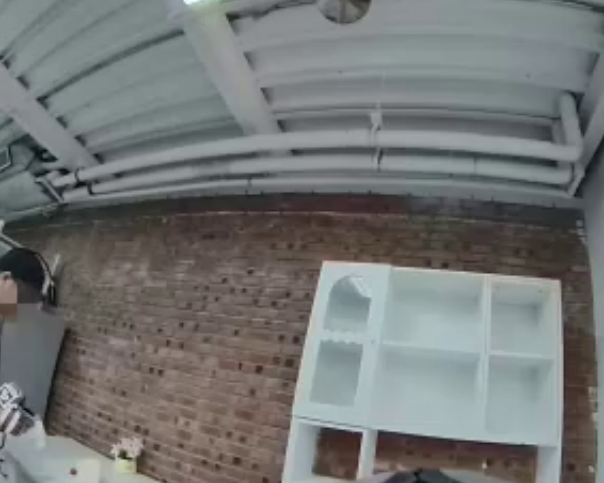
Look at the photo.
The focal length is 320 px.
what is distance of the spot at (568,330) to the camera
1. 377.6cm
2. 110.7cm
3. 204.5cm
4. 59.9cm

2

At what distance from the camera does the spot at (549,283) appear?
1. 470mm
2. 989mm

2

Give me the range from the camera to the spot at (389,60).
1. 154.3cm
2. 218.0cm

1

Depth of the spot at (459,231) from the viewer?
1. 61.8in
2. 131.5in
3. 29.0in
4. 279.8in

1

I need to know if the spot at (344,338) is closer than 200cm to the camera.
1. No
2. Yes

2

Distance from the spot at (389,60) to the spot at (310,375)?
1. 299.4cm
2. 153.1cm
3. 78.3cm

2

